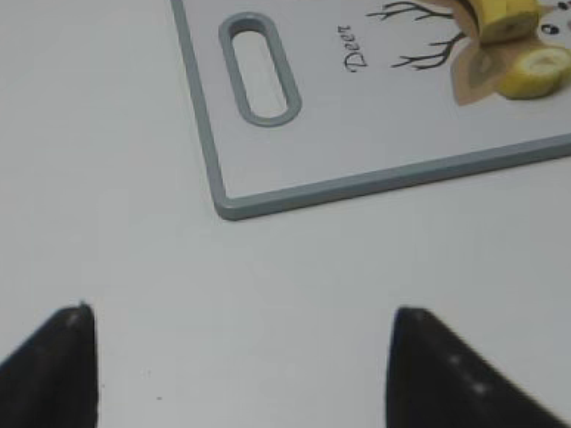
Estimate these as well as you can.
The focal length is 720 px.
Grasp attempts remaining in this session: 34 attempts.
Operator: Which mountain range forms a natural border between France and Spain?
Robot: The Pyrenees form a natural border between France and Spain.
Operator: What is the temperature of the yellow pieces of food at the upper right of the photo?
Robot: The temperature of the yellow pieces of food cannot be determined from the photo.
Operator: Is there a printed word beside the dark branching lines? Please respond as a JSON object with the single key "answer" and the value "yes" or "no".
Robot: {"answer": "yes"}
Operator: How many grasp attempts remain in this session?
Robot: 34 attempts
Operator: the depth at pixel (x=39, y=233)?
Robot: The z-distance from the camera to pixel (x=39, y=233) is 411 mm.
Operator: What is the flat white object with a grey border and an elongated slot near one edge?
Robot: It is a cutting board.
